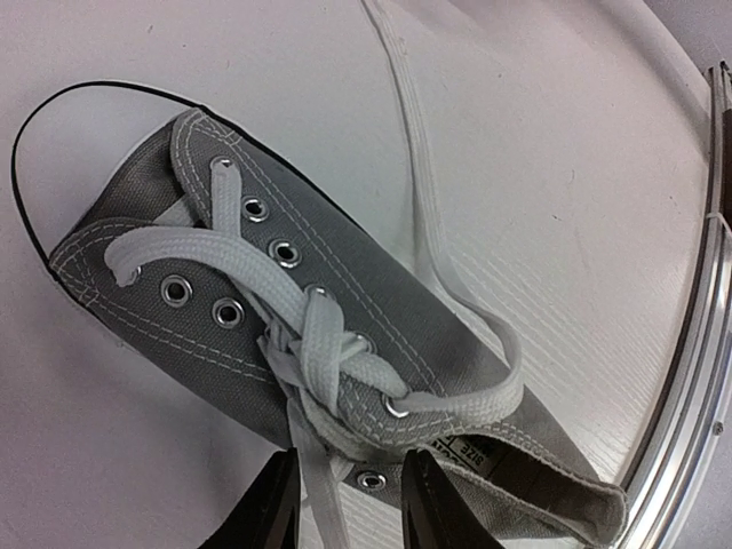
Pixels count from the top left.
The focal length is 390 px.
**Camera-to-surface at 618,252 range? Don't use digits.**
twenty centimetres

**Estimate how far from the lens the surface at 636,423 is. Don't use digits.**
nineteen centimetres

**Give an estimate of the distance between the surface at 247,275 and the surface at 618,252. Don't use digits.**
twenty-two centimetres

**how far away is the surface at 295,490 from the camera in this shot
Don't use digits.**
nine centimetres

